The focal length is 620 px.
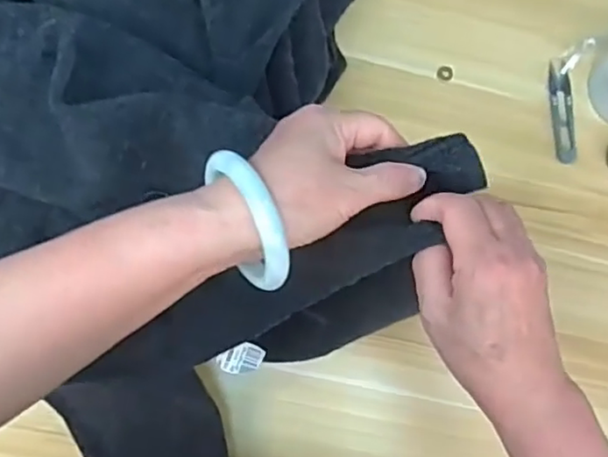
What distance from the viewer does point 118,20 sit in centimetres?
46.5

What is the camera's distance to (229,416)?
1.876 feet

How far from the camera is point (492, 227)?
1.000 ft

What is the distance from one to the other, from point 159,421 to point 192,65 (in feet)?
0.948

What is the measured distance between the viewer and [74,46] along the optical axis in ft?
1.410

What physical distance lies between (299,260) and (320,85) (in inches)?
8.71

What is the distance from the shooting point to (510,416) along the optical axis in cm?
29.4

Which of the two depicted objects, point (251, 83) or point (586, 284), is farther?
point (586, 284)

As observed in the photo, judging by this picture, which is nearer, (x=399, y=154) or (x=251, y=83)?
(x=399, y=154)

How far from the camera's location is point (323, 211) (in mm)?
295

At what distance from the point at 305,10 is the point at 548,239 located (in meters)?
0.318

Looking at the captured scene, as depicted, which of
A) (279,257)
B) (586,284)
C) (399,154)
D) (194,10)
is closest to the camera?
(279,257)

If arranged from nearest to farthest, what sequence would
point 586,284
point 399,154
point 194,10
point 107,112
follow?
point 399,154, point 107,112, point 194,10, point 586,284

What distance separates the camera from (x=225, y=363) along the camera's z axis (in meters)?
0.504

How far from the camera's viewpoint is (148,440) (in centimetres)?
53.3

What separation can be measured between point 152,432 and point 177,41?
315 mm

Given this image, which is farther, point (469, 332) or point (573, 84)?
point (573, 84)

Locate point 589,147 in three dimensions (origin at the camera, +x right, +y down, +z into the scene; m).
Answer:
(0.283, -0.080, 0.602)

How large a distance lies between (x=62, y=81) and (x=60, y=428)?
0.306 m

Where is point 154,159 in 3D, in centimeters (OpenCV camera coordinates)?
(-9.7, -4.4, 42.5)

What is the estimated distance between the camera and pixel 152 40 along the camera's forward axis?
0.471 m

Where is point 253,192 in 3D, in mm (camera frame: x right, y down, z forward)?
(-22, -16, 286)

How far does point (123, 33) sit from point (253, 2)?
96 millimetres
